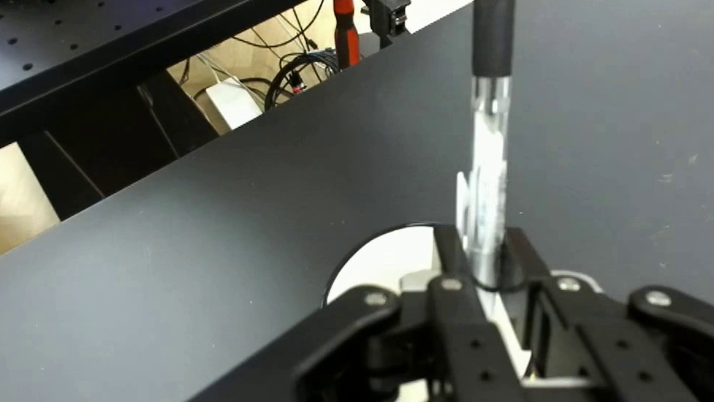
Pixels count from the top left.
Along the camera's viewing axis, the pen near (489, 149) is 5.8 inches out.
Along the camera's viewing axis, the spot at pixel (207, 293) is 13.3 inches out.
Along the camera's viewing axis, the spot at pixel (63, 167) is 19.8 inches out.
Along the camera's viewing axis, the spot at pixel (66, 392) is 12.2 inches out.
